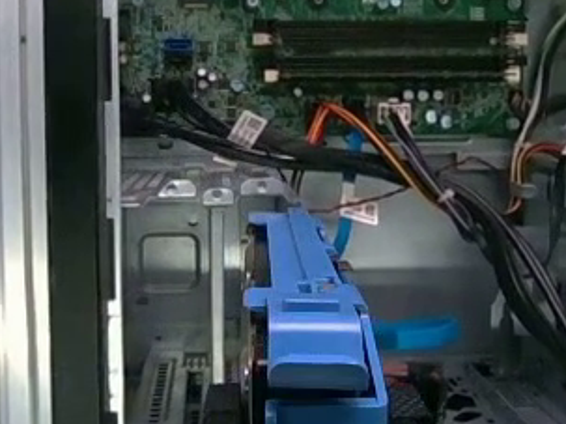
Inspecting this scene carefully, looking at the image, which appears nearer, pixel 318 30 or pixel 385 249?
pixel 318 30

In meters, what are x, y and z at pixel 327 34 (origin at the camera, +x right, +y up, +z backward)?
(0.026, 0.103, -0.424)

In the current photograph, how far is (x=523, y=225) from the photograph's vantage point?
0.436 meters

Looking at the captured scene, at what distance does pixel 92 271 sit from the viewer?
0.281 metres

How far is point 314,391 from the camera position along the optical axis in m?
0.133

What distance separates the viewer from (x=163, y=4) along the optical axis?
0.417m

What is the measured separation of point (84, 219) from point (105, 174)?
18 millimetres

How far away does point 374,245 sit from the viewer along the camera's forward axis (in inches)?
18.53

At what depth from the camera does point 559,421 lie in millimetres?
415

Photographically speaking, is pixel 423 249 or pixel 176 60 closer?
pixel 176 60

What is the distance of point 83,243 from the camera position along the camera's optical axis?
278 millimetres

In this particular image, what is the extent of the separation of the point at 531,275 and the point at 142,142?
8.97 inches

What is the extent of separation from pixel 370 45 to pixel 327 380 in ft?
1.058

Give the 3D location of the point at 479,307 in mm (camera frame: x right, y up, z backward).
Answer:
(124, -59, -481)

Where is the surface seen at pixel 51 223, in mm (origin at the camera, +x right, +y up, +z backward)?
(-86, -4, -276)

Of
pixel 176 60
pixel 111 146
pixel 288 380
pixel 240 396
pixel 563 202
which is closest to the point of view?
pixel 288 380

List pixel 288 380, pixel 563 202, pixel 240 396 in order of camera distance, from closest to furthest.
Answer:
pixel 288 380 < pixel 240 396 < pixel 563 202

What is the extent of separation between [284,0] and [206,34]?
0.050 metres

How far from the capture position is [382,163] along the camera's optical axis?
1.302 ft

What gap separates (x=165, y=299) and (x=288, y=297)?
1.034 ft

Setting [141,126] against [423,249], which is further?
[423,249]

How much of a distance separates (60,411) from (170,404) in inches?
4.05

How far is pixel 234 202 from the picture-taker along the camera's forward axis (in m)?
0.298
